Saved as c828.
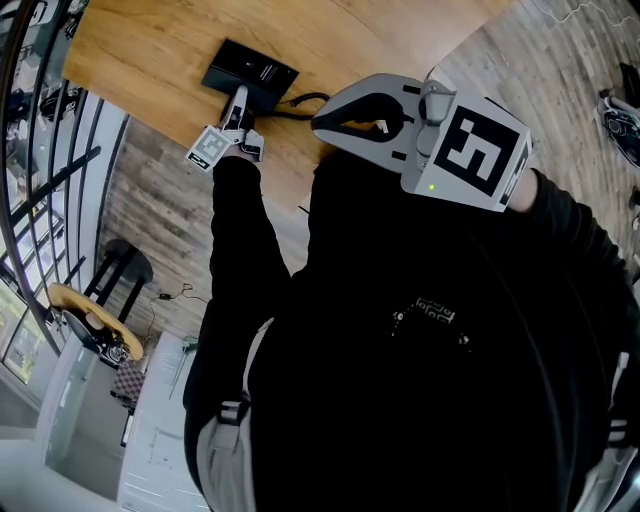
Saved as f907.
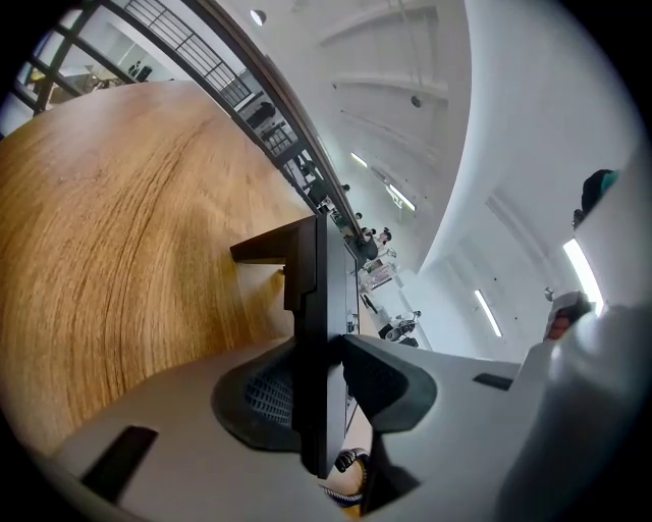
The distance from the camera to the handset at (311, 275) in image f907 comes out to nine centimetres.
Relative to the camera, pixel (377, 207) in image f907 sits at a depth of five hundred twenty-five centimetres.
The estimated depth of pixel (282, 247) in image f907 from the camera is eleven centimetres.
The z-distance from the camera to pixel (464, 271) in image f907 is three hundred forty-eight centimetres.
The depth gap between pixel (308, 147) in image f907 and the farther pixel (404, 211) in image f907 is four hundred four centimetres.
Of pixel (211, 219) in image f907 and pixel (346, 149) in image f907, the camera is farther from pixel (346, 149) in image f907.
